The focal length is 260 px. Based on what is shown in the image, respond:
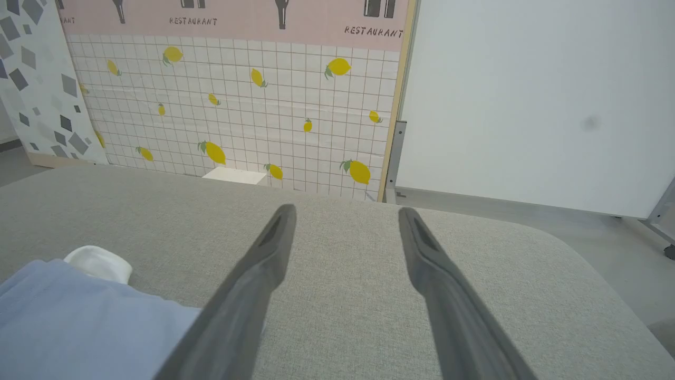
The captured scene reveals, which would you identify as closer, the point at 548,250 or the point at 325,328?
the point at 325,328

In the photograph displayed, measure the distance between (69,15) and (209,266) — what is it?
3.899ft

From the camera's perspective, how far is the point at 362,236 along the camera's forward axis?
0.384 m

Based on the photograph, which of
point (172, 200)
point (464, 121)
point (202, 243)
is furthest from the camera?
point (464, 121)

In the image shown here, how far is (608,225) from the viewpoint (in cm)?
107.3

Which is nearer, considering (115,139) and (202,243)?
(202,243)

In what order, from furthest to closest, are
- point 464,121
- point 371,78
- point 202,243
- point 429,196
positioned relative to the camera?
1. point 429,196
2. point 464,121
3. point 371,78
4. point 202,243

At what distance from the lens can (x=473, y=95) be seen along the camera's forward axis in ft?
3.000

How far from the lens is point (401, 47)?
73.7 centimetres

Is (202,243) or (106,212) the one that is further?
(106,212)

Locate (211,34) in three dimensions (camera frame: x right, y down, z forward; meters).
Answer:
(-0.399, -0.494, 0.808)

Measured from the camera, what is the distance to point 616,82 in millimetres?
817

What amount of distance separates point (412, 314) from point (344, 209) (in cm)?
21.0

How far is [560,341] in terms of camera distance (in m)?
0.255

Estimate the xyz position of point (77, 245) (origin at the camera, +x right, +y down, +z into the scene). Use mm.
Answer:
(-345, 73, 329)

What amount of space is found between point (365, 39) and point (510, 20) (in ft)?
1.586

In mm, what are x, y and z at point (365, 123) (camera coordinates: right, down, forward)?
(93, -218, 856)

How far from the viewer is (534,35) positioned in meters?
0.806

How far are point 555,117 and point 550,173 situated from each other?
22.2cm

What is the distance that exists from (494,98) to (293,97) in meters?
0.703

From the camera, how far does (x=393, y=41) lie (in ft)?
2.414

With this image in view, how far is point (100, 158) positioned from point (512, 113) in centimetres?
168.4

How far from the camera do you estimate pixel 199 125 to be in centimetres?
96.4
